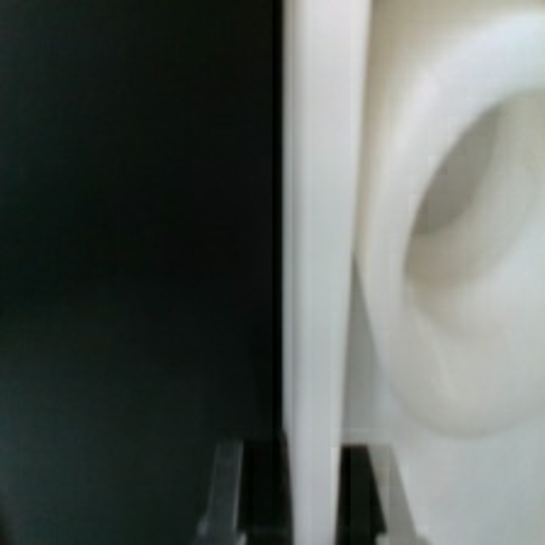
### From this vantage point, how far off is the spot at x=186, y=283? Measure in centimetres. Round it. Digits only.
8

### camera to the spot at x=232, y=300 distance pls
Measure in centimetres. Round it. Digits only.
9

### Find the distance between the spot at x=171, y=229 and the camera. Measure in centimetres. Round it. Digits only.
8

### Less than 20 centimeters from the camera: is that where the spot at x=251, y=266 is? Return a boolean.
True

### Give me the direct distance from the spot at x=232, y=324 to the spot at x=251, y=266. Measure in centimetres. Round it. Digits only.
1

